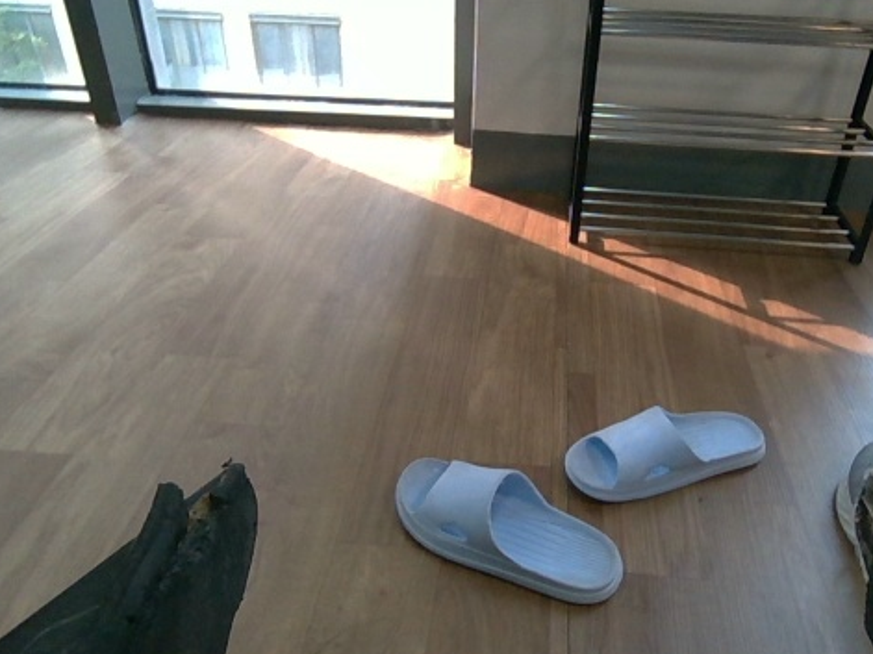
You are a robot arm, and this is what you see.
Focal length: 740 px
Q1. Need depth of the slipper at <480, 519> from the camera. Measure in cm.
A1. The camera is 70.7 cm from the slipper at <480, 519>.

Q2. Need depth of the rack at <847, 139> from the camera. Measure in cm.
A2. The camera is 137.5 cm from the rack at <847, 139>.

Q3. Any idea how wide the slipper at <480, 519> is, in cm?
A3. The slipper at <480, 519>: about 10.1 cm.

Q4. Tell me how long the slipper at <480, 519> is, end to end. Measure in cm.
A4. That's around 24.4 cm.

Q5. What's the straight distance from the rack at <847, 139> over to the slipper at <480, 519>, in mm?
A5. Roughly 1100 mm.

